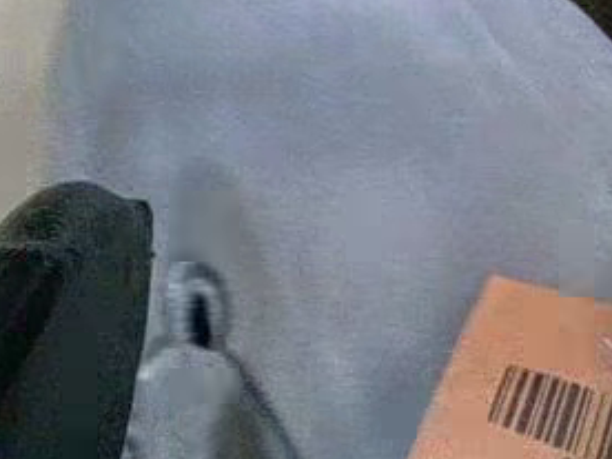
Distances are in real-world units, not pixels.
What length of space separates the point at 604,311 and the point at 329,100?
0.161 feet

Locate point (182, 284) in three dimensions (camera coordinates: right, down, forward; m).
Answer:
(-0.017, 0.008, 0.132)

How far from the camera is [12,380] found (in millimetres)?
69

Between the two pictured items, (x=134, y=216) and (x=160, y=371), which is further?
(x=160, y=371)

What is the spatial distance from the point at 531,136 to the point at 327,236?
0.03 meters

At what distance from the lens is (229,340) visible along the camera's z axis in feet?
0.41

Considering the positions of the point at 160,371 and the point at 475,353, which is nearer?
the point at 475,353

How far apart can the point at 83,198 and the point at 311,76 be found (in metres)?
0.04

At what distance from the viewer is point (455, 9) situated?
0.420ft

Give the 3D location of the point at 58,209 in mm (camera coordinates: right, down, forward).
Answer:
(-24, -2, 90)

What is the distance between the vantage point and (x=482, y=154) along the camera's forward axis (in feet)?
0.38

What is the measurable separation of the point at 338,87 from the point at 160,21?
39mm

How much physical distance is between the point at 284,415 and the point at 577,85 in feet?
0.20

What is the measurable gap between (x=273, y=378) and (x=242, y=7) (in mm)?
57

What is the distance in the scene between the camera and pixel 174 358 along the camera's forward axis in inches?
5.12

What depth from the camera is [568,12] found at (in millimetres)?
137

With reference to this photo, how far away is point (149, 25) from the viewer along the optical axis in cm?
15.0

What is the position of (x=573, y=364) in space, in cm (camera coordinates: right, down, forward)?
(2.8, 1.4, 9.3)

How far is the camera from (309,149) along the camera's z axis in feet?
0.41

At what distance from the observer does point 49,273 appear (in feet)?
0.25
